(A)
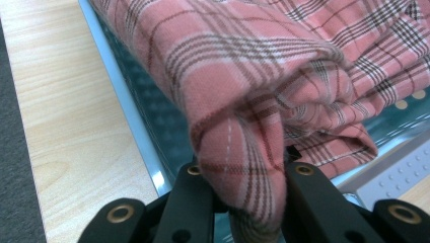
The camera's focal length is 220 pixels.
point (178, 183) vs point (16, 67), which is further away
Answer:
Point (16, 67)
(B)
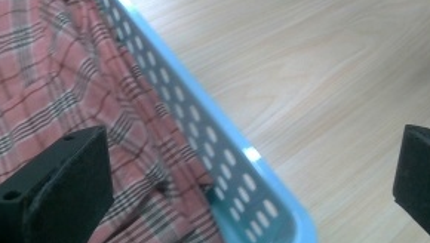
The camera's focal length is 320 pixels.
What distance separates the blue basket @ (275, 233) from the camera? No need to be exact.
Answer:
0.15 m
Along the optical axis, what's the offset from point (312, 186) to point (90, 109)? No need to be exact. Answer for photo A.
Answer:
0.12 m
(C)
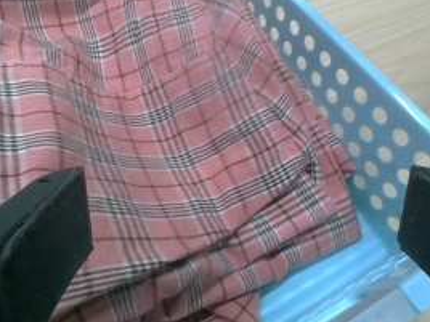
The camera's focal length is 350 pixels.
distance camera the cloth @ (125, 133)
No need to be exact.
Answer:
0.19 m
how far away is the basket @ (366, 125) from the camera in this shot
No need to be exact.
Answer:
0.19 m
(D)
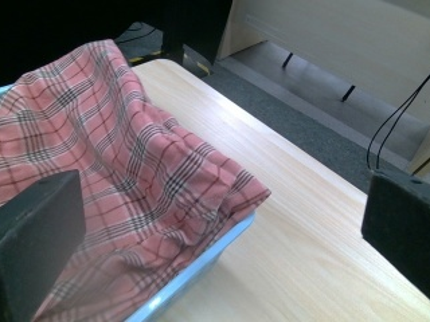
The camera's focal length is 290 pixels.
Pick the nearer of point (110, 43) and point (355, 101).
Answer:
Point (110, 43)
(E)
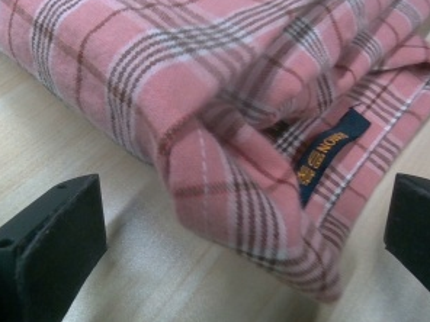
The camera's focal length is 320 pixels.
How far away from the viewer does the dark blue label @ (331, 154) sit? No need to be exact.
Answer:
0.12 m
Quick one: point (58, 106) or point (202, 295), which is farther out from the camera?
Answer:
Point (58, 106)
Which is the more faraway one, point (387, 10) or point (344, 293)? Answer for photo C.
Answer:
Point (387, 10)
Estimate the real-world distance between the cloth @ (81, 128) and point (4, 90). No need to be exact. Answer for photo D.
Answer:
0.08 m
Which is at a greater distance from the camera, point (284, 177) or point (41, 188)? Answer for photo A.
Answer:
Point (41, 188)
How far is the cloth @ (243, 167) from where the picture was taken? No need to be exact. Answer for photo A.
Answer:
0.06 m
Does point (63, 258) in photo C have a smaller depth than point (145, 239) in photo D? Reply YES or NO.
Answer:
YES
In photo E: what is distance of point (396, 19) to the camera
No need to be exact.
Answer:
0.14 m
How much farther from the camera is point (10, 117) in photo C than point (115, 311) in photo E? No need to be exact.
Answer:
0.05 m
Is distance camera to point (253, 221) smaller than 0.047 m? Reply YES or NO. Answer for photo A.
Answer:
NO
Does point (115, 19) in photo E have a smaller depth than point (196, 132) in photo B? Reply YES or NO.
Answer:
YES
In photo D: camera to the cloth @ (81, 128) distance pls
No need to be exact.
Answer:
0.21 m
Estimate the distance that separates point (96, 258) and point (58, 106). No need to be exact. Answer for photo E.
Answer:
0.07 m
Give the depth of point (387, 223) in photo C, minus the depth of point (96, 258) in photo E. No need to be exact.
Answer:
0.12 m
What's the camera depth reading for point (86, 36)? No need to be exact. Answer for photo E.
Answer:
0.07 m
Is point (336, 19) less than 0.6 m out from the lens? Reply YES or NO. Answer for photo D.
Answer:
NO
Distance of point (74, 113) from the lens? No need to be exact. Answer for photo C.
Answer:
0.17 m
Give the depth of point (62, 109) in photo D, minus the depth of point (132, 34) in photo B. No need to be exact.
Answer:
0.03 m
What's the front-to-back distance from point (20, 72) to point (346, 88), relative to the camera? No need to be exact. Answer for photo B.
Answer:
0.09 m
